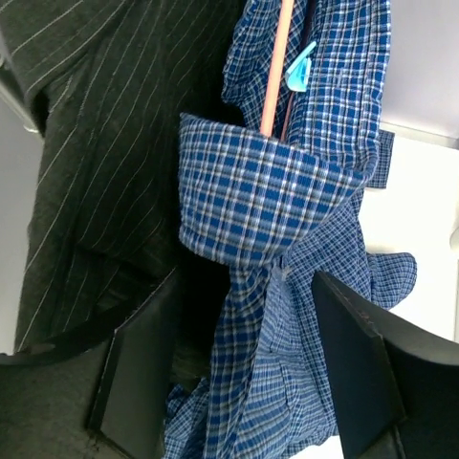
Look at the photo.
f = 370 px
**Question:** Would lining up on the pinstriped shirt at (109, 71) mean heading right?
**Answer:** nope

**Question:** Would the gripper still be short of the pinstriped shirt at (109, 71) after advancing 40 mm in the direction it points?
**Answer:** yep

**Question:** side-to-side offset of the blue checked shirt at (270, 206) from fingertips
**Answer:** 7 mm to the right

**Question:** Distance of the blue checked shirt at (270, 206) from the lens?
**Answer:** 128 mm

